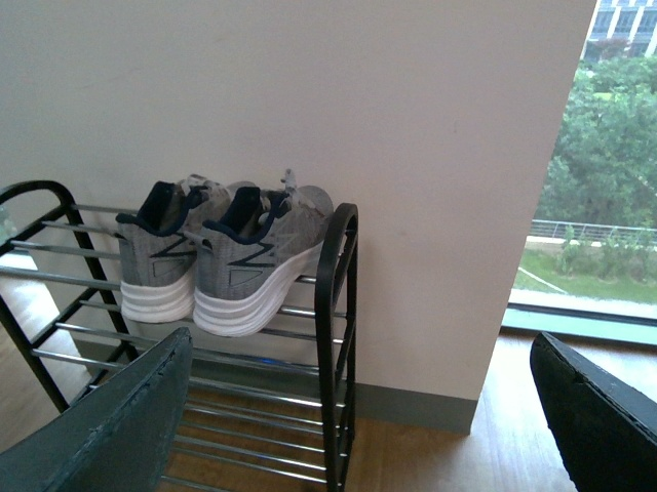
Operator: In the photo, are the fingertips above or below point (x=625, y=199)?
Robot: In the photo, the fingertips are below point (x=625, y=199).
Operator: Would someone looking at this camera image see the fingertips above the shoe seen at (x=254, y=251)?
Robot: No.
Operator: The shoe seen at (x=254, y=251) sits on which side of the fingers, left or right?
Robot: The answer is left.
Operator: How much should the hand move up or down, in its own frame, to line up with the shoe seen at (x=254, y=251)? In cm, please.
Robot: Move 12.1 cm down.
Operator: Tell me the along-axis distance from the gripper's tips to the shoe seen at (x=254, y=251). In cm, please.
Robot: 25.2 cm or so.
